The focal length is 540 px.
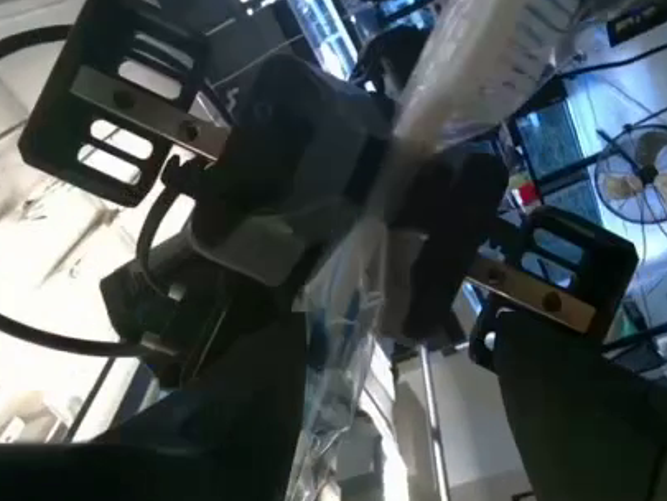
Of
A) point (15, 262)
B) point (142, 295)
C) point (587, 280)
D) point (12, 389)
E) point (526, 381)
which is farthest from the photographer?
point (15, 262)

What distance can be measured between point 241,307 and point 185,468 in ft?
0.468

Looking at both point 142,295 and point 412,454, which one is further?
point 412,454

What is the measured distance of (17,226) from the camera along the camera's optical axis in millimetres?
2296

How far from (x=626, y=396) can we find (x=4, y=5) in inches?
148.78

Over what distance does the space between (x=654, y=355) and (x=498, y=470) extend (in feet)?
4.913

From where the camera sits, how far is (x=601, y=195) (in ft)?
10.905

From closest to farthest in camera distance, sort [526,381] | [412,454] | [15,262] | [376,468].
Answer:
[526,381] → [15,262] → [376,468] → [412,454]

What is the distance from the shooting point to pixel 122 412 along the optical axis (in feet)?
5.040

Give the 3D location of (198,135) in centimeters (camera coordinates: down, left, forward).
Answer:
(-3.4, 4.0, 16.2)

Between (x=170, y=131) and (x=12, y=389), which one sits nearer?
(x=170, y=131)

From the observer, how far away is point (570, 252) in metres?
0.177

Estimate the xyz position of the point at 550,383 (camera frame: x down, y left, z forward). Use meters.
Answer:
(0.020, -0.033, 0.080)

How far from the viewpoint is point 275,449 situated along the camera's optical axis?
3.14 inches

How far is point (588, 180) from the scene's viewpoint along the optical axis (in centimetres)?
422.3

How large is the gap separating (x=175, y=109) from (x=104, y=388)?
161.1 centimetres

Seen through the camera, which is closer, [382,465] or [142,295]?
[142,295]

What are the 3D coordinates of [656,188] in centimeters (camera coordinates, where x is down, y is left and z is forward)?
(-36.5, -190.6, 303.1)

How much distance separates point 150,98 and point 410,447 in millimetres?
4386

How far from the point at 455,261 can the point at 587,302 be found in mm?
56

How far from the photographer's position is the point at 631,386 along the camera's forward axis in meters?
0.071

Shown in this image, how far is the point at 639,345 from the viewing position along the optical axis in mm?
4156

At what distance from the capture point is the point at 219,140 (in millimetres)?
163
